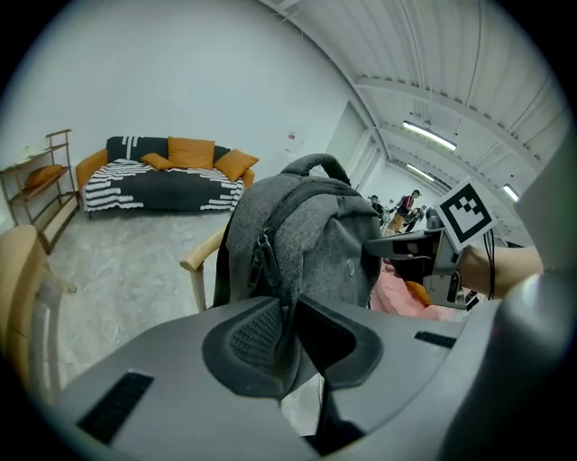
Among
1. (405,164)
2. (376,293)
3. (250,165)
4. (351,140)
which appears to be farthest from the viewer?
(405,164)

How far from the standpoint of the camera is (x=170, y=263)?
0.955 metres

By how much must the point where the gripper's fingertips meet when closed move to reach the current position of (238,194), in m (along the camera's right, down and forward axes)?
(-0.693, -0.489, 1.576)

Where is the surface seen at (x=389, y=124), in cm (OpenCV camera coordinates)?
(343.6, -361.8, 344.0)

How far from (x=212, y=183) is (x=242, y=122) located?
49.60 inches

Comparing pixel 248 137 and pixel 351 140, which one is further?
pixel 351 140

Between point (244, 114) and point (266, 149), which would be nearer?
point (244, 114)

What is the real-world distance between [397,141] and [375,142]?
3.059 ft

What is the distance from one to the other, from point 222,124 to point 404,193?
8022mm

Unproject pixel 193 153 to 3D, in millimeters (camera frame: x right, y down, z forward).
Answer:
(-1306, -1004, 1463)

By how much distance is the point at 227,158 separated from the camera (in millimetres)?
1756

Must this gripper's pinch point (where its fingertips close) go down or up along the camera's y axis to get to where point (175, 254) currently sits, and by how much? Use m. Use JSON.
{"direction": "down", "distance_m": 0.190}

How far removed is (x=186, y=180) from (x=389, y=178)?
27.758 ft

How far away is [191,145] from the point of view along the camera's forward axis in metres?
1.422

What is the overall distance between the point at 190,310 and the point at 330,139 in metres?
4.246

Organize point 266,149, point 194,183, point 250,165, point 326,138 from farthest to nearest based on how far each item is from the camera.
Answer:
point 326,138 → point 266,149 → point 250,165 → point 194,183

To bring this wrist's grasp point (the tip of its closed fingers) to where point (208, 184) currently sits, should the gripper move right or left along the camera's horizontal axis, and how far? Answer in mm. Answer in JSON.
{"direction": "left", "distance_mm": 959}

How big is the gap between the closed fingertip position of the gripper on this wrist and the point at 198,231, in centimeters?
163.1

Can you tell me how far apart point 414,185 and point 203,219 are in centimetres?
859.2

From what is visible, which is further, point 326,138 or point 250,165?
point 326,138

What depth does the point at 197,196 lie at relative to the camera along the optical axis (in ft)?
4.496

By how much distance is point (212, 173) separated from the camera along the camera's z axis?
5.176 ft

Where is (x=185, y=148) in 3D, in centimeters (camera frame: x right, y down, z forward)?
(-138.7, -105.5, 137.2)

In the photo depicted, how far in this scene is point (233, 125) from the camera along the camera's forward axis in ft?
5.749

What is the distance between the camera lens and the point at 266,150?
2.397 m

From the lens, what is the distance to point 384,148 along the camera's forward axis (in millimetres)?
5194

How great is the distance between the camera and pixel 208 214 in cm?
164.2
